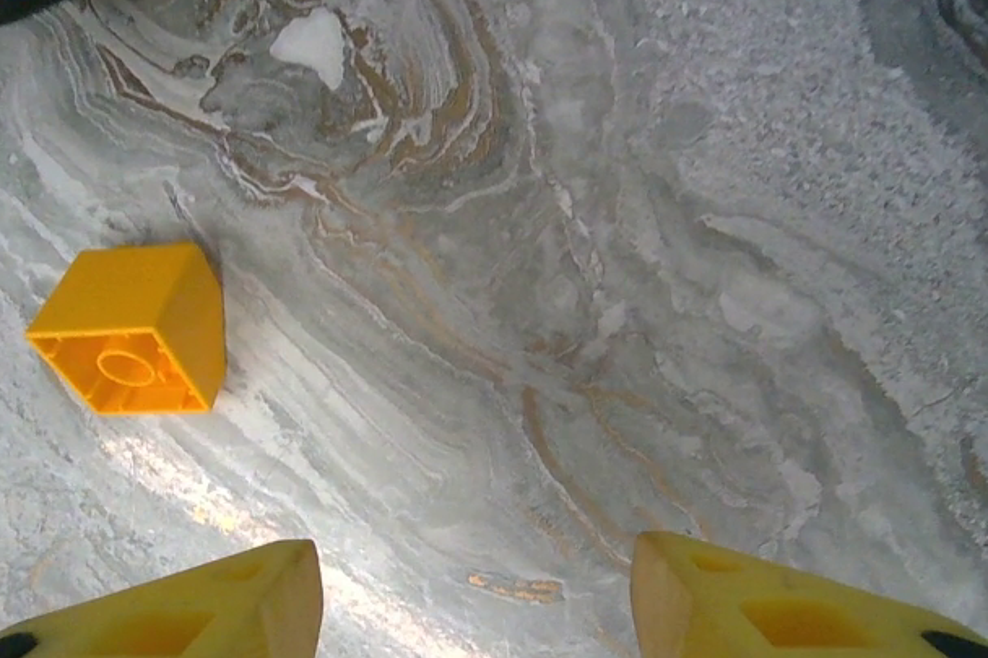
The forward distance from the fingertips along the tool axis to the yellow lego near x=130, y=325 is 5.5cm.
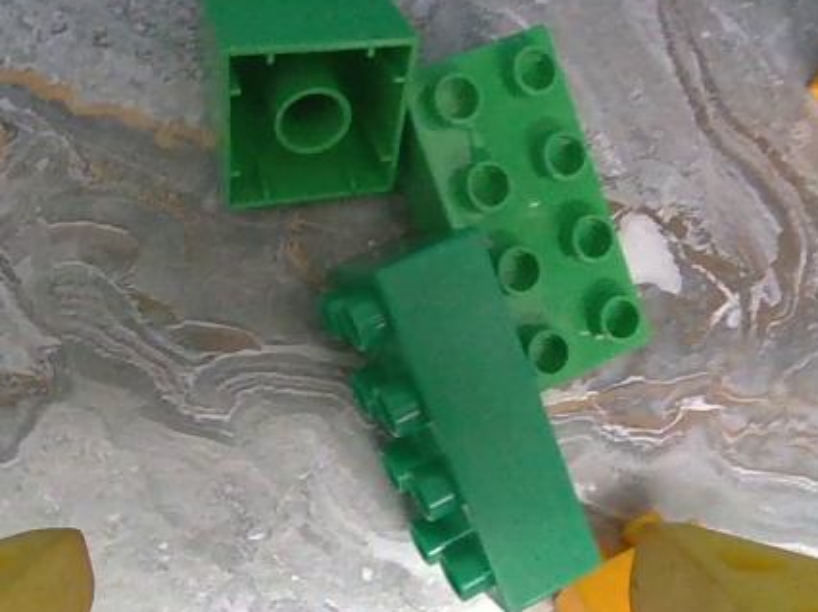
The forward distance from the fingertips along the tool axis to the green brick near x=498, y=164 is 5.9cm.
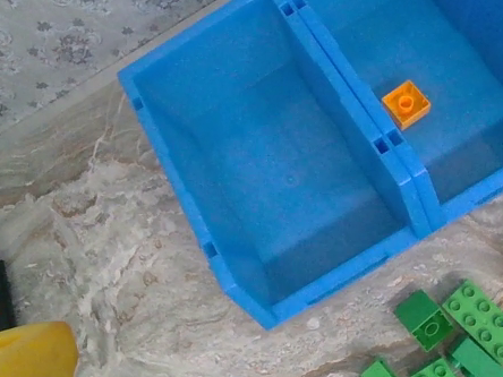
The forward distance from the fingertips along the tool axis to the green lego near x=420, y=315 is 20.8cm.
